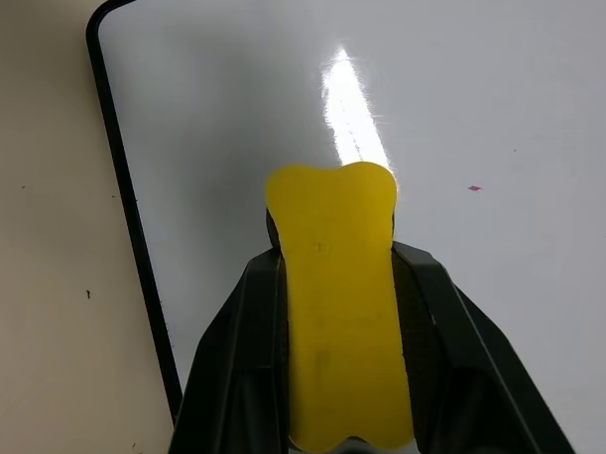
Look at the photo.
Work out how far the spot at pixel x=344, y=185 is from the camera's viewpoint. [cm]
9.4 centimeters
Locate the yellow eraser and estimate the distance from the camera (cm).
x=337, y=284, 8.3 centimeters
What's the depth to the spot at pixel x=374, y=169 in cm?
9.8 centimeters
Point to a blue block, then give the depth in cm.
This image doesn't seem to have a blue block in it.
